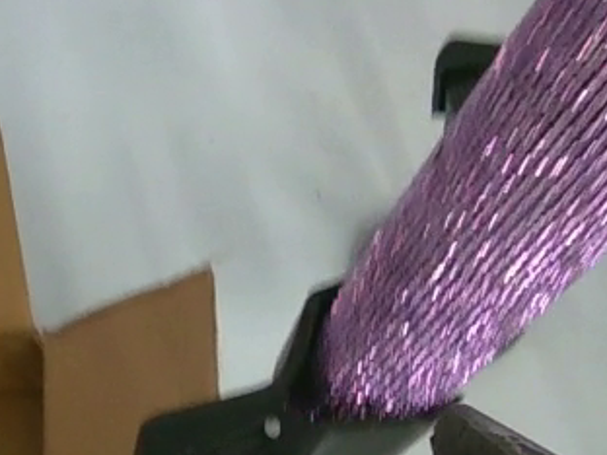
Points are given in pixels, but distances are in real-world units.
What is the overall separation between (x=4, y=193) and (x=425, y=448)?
284 millimetres

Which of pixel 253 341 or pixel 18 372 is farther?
pixel 253 341

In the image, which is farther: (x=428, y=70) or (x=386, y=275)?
(x=428, y=70)

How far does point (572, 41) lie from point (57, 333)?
0.988ft

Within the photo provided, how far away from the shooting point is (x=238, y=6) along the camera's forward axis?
2.075ft

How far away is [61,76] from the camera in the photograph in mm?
606

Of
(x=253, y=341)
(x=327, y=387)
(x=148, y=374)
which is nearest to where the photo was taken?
(x=327, y=387)

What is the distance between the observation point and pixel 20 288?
39.0cm

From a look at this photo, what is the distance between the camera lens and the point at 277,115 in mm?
594

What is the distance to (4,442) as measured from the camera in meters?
0.484

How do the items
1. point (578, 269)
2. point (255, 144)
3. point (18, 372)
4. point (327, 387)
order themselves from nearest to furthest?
point (578, 269) → point (327, 387) → point (18, 372) → point (255, 144)

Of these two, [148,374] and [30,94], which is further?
[30,94]

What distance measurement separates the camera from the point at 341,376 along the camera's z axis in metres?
0.205

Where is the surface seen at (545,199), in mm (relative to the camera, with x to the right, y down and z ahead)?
(43, -5, 160)

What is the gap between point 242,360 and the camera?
1.707 ft

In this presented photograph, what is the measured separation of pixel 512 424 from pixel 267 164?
9.06 inches

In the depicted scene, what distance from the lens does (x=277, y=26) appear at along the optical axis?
2.051 feet

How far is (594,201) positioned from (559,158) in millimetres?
11

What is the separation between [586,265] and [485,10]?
0.488 m

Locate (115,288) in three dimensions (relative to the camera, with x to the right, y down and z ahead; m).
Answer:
(-0.124, 0.040, 0.538)

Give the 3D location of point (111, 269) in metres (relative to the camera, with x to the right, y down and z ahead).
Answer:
(-0.128, 0.028, 0.545)

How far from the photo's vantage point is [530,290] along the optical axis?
17.7cm

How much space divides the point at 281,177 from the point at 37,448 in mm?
238
